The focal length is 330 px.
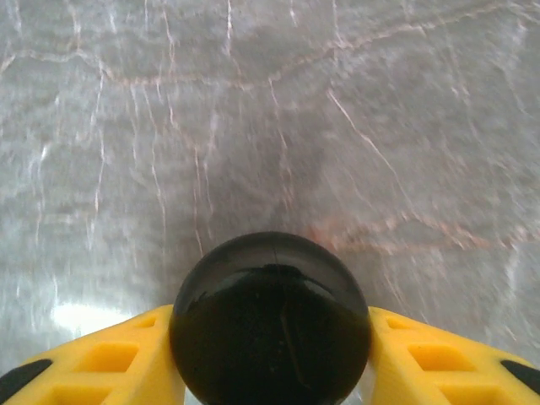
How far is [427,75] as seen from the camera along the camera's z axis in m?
0.091

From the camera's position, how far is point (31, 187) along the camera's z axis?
0.094 metres

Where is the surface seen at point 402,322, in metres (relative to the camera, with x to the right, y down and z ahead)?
(0.032, 0.030, 0.080)

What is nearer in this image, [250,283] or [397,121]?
[250,283]

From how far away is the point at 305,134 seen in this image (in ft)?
0.304

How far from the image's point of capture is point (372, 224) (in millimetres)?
96

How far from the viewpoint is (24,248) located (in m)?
0.096

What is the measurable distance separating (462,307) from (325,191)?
5.6 cm

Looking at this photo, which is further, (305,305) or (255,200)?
(255,200)

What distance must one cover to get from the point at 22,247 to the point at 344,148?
0.098 metres

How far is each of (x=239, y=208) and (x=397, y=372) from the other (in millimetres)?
56

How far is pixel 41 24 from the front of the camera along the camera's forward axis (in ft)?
0.289

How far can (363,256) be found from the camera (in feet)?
0.320

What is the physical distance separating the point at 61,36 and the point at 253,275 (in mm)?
82

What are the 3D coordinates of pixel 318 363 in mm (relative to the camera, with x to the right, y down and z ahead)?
(10, 37, 73)

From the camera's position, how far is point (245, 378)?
0.073 m

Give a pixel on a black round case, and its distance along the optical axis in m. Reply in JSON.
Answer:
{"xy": [270, 279], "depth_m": 0.072}
